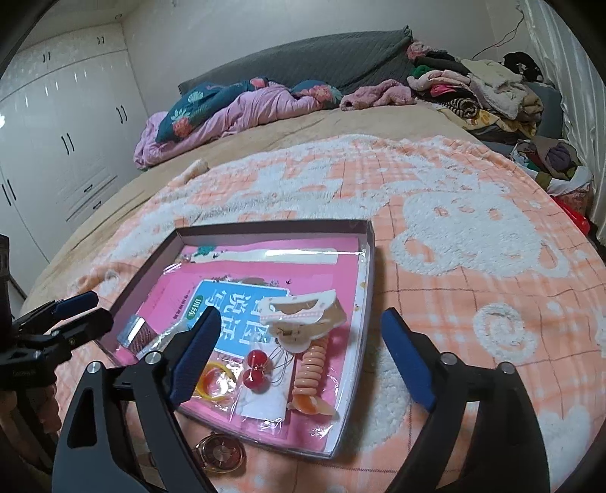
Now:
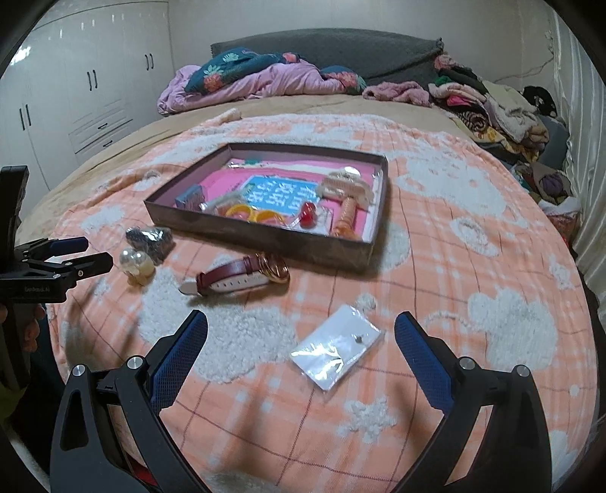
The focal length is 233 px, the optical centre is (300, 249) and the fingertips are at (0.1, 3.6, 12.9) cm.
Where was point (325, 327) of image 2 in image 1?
out of view
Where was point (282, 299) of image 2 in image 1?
[239, 480]
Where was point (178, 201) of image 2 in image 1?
[119, 342]
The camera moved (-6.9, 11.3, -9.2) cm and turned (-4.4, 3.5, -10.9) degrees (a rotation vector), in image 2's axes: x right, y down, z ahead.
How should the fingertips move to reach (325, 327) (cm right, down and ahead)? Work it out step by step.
Match in image 1: out of view, so can't triangulate
Depth by eye ≈ 17.4 cm
Right of the camera ≈ 1.9 cm
Down from the camera ≈ 6.1 cm
Offset = (right, down, depth) − fingertips = (1.9, 6.1, 17.4) − (0.1, 3.6, 12.9) = (1.8, 2.5, 4.5) cm
Between the fingers? no
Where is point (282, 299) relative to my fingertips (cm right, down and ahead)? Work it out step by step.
Match in image 1: (239, 480)
Lens distortion: too large to triangulate
Depth by eye ≈ 20.6 cm
Right of the camera = (x − centre x) × depth ÷ focal length = (282 − 300) × 20.6 ÷ 233 = -1.6 cm
Down from the camera = (y − centre y) × depth ÷ focal length = (299 − 249) × 20.6 ÷ 233 = 4.4 cm
Offset = (right, down, depth) − fingertips = (-1.6, 4.4, 20.6) − (0.1, 3.6, 12.9) = (-1.7, 0.8, 7.7) cm
Between the fingers? no
